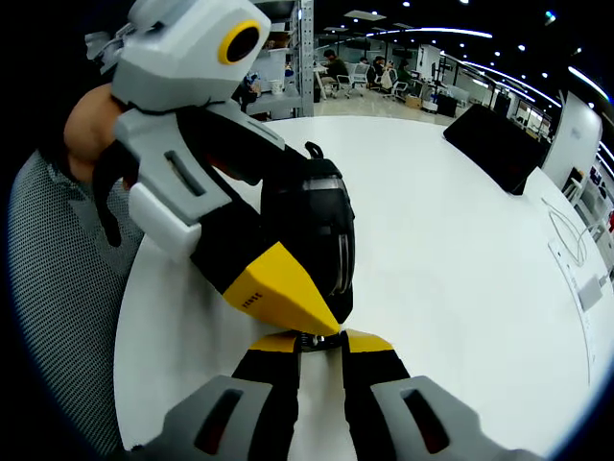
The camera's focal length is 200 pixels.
How much greater is the camera distance to the spot at pixel (x=339, y=88) than to the spot at pixel (x=379, y=119)?
=> About 310.5 cm
If I'm looking through this camera, how far away is the black tape measure seen at (x=313, y=225)?
=> About 8.3 cm
Find the depth of the spot at pixel (x=320, y=97).
=> About 346.8 cm
What's the camera depth reading for the spot at pixel (x=388, y=401)?
=> About 4.4 cm
Determine the distance from the spot at pixel (x=183, y=303) to the black tape measure seen at (x=313, y=225).
=> About 13.2 cm
Which sits closer to the camera, the spot at pixel (x=183, y=303) or the spot at pixel (x=379, y=229), in this frame?
=> The spot at pixel (x=183, y=303)
What's the distance to the spot at pixel (x=206, y=288) from the camera position?
=> About 14.5 cm
